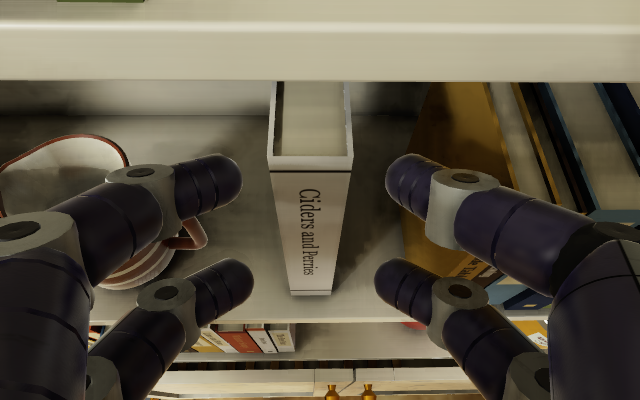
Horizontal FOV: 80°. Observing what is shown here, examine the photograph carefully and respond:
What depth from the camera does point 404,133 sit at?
1.575 feet

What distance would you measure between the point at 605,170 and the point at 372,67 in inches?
7.43

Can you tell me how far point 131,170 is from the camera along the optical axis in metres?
0.156

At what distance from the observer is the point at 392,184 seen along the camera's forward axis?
0.180 meters

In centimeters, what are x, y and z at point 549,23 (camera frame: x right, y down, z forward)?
(5.4, -4.2, 9.0)

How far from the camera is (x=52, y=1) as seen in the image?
91mm

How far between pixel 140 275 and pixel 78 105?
25.8 cm

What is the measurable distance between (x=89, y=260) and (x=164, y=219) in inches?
1.59

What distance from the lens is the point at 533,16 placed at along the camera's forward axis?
0.300 feet

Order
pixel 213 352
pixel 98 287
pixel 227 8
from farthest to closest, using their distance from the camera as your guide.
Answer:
pixel 213 352, pixel 98 287, pixel 227 8

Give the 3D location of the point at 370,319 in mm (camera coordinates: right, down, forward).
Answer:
(49, 116, 372)

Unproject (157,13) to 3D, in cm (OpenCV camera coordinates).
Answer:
(-3.8, -4.3, 8.9)

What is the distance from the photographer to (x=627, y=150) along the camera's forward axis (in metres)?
0.222

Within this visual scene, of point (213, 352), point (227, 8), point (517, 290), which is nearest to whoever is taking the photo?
point (227, 8)

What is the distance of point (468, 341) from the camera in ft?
0.520

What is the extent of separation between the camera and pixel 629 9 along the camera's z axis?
9.3cm

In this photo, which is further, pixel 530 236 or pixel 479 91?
pixel 479 91

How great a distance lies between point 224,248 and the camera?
1.317 ft

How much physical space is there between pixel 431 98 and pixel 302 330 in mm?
490

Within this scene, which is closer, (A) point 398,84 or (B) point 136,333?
(B) point 136,333

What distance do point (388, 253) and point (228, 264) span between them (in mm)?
235

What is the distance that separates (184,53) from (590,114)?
0.245 meters

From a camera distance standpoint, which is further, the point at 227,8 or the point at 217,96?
the point at 217,96
